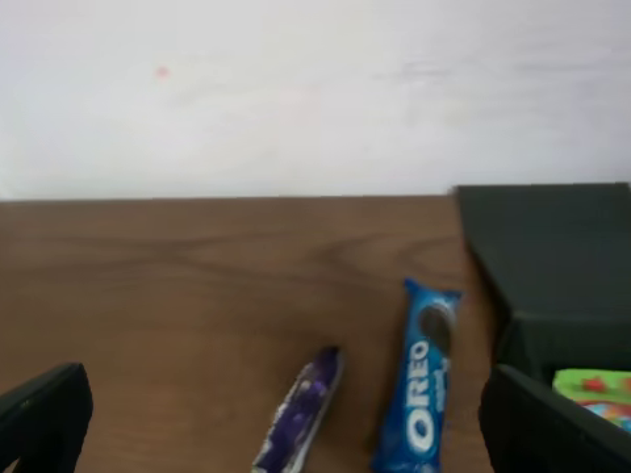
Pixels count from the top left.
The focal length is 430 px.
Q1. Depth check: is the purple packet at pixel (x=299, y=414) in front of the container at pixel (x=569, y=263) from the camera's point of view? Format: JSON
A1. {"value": true}

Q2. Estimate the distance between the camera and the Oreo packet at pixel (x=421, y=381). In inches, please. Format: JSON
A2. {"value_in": 13.8}

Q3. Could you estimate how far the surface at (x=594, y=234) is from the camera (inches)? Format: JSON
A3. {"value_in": 19.2}

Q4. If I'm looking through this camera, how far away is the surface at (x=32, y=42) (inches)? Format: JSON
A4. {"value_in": 18.7}

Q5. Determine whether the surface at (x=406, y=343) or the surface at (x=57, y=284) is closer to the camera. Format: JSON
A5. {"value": "surface at (x=406, y=343)"}

